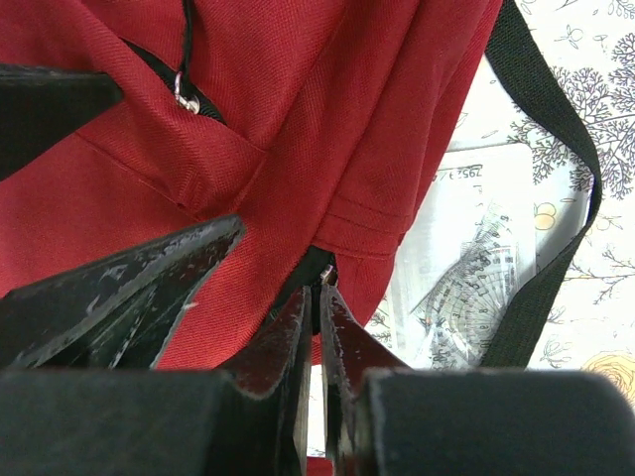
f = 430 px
- Point column 505, row 278: more than 10 cm from the lens or not? (Y/N)
- Y
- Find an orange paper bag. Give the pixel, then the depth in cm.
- can't see any orange paper bag
- distance point column 569, row 302 and the black strap at column 575, row 133
- ~9.3 cm
- what depth is point column 450, row 395 at
- ~3.3 cm
